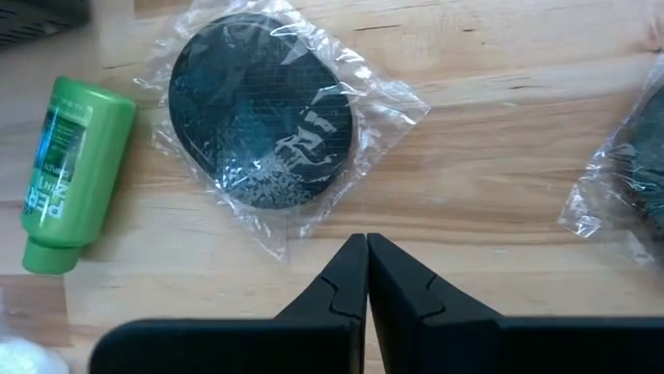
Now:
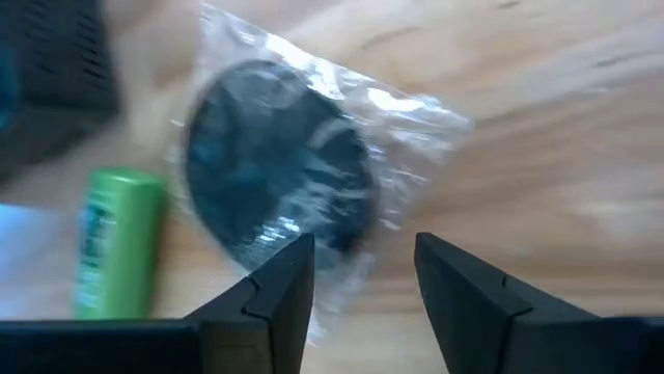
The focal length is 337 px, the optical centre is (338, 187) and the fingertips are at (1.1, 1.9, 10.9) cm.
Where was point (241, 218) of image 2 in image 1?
[228, 151]
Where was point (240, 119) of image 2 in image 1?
[237, 65]
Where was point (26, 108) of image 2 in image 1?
out of view
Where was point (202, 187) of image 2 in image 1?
[189, 118]
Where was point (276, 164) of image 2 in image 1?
[271, 111]
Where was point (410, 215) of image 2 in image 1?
[375, 167]
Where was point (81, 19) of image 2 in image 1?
out of view
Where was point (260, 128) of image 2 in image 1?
[257, 77]
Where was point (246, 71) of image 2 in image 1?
[250, 22]
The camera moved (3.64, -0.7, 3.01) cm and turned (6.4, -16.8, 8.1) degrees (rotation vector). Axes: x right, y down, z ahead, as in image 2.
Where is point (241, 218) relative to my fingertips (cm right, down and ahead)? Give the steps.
Same point in image 1: (228, 151)
Lens distortion: small
Without the rotation = (228, 151) rotated by (-6.4, 16.8, -8.1) degrees = (329, 198)
Shift in x = 329 - 241 = 88 px
Pixels from centre = 329 - 338 = -9 px
Depth = (focal length * move right - pixels from centre * move ahead) / shift = (337 * 3.64 - (-9) * 3.01) / 88 = (1226.68 - (-27.09)) / 88 = 1253.77 / 88 = 14.2 cm
Right of the camera = (x - centre x) * depth / focal length = (241 - 338) * 14.2 / 337 = -4.1 cm
Down from the camera = (y - centre y) * depth / focal length = (218 - 187) * 14.2 / 337 = 1.3 cm
Offset = (right, down, depth) - fingertips = (-4.1, 1.3, 14.2) - (1.1, 1.9, 10.9) = (-5.2, -0.6, 3.3) cm
Is that point where the fingertips would close? no
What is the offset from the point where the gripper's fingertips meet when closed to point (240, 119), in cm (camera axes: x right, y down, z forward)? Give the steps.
Same point in image 1: (237, 65)
Lens distortion: small
Without the rotation = (237, 65) rotated by (-6.4, 16.8, -8.1) degrees = (328, 118)
Shift in x = 328 - 240 = 88 px
Pixels from centre = 328 - 338 = -10 px
Depth = (focal length * move right - pixels from centre * move ahead) / shift = (337 * 3.64 - (-10) * 3.01) / 88 = (1226.68 - (-30.1)) / 88 = 1256.78 / 88 = 14.3 cm
Right of the camera = (x - centre x) * depth / focal length = (240 - 338) * 14.3 / 337 = -4.2 cm
Down from the camera = (y - centre y) * depth / focal length = (119 - 187) * 14.3 / 337 = -2.9 cm
Offset = (right, down, depth) - fingertips = (-4.2, -2.9, 14.3) - (1.1, 1.9, 10.9) = (-5.3, -4.8, 3.4) cm
Is that point where the fingertips would close? no
